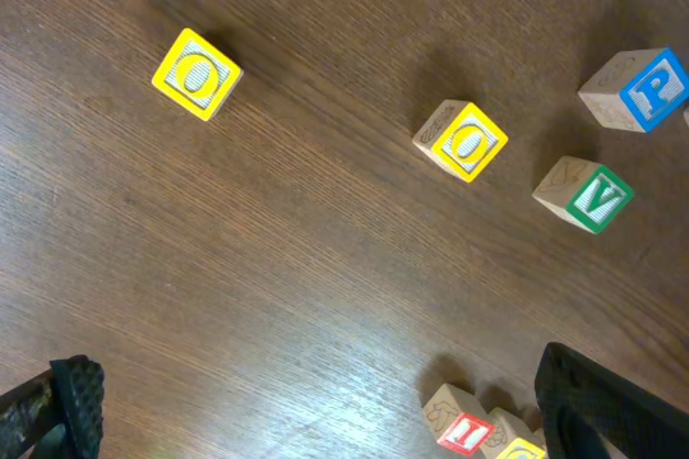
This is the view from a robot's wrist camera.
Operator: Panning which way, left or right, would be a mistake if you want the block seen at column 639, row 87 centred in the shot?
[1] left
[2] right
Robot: 1
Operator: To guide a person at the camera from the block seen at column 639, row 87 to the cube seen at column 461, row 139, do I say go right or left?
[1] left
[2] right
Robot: 1
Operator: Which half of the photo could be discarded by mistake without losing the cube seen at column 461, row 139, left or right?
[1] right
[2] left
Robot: 2
